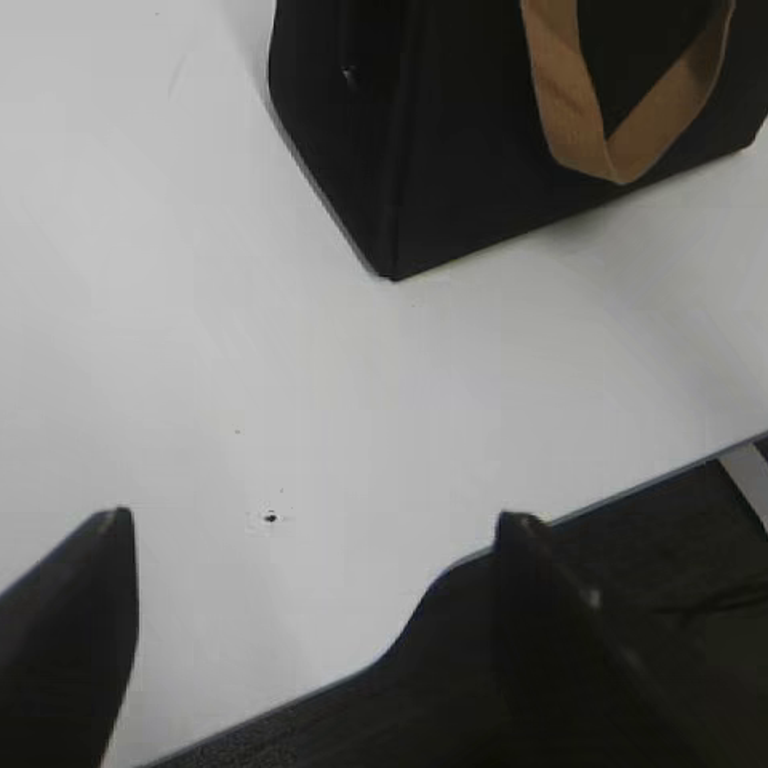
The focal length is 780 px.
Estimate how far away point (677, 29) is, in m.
0.364
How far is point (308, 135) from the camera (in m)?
0.444
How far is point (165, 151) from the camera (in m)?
0.477
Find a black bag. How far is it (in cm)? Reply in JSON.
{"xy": [456, 144], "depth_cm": 36.1}
